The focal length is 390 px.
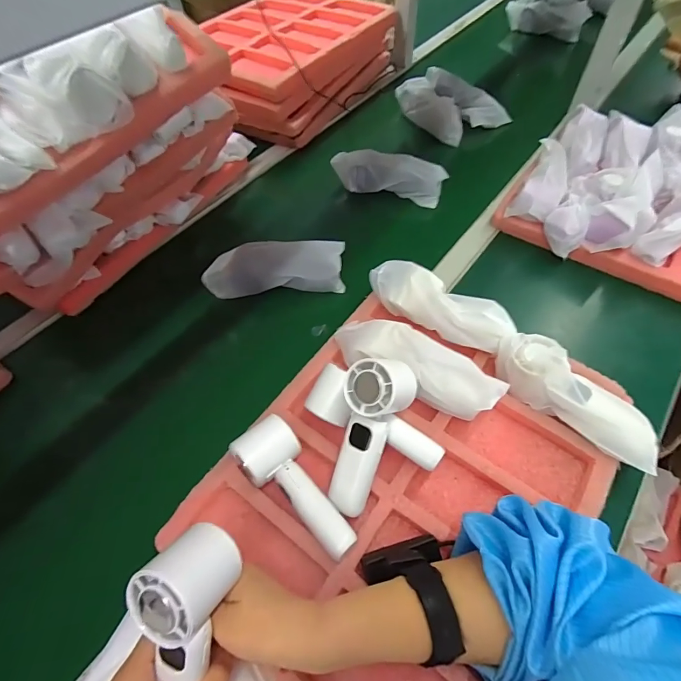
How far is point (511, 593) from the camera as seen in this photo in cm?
27.3

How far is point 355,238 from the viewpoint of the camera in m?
0.757

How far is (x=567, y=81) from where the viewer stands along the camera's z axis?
1.058 m

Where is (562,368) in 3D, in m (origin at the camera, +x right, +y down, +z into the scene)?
(0.234, 0.029, 0.412)

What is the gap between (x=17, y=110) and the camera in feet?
1.460

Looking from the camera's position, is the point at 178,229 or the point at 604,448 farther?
the point at 178,229

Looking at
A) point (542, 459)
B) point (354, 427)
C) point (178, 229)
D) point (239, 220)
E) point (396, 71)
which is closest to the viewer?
point (354, 427)

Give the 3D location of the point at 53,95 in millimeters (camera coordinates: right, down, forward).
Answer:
(-319, -273, 434)

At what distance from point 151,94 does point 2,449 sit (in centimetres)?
53.5

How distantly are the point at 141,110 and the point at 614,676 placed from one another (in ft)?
2.227

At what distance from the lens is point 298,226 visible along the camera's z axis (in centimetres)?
74.9

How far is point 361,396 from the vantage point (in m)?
0.362

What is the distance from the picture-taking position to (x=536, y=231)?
1.945 ft

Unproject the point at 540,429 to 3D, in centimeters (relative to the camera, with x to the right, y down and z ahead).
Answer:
(22.0, 9.8, 42.9)

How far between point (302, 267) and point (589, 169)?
48.3 cm

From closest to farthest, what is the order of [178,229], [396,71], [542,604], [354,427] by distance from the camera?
[542,604]
[354,427]
[178,229]
[396,71]

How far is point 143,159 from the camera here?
1.844 ft

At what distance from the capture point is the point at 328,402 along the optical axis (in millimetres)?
419

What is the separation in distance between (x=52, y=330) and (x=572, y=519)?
71.2cm

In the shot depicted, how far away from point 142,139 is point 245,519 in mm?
502

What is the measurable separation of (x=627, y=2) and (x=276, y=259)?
2.482 feet

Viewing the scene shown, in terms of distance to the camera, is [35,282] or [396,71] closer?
[35,282]
